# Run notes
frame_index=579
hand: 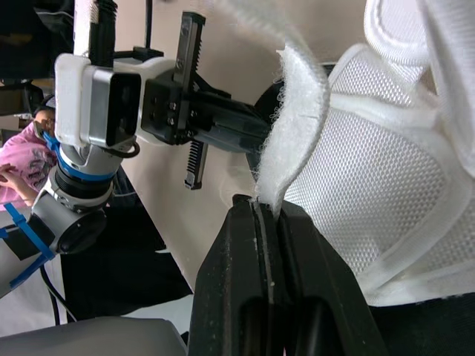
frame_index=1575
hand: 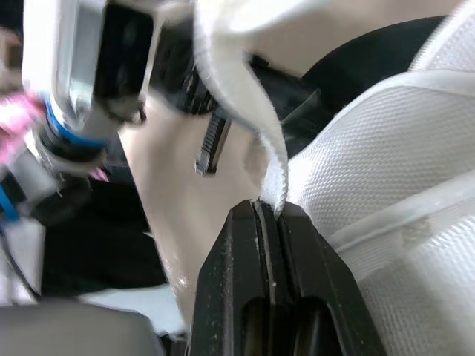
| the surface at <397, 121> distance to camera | 93mm |
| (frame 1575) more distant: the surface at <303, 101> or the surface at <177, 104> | The surface at <177, 104> |
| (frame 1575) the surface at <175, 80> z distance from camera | 142mm |
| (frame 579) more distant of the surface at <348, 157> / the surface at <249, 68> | The surface at <249, 68> |
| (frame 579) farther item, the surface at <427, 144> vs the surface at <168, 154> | The surface at <168, 154> |
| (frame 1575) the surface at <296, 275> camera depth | 59mm |
